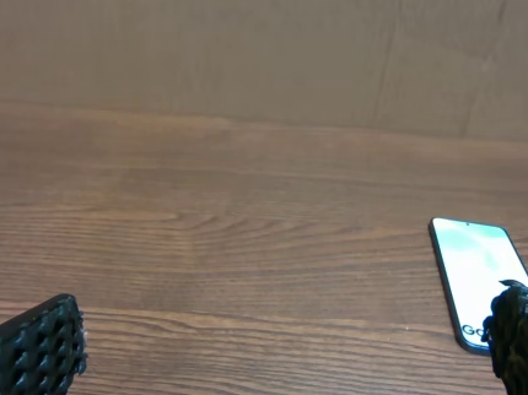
<question>Distance, please: fingertips to the phone.
A) 33.2 cm
B) 62.2 cm
C) 9.5 cm
D) 17.7 cm</question>
<answer>A</answer>
